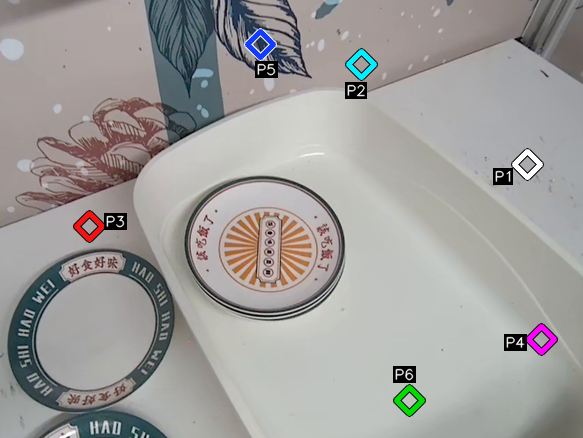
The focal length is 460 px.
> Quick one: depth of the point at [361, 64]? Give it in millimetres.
Roughly 740 millimeters from the viewpoint.
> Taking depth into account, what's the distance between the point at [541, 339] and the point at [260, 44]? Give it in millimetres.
I'd say 443 millimeters.
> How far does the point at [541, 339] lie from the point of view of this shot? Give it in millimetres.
It's roughly 504 millimeters from the lens.
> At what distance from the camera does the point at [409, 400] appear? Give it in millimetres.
It's 464 millimeters away.
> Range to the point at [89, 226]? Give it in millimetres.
Looks like 552 millimeters.
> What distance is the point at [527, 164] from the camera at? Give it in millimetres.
Around 681 millimeters.
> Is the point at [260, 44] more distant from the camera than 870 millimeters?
nope
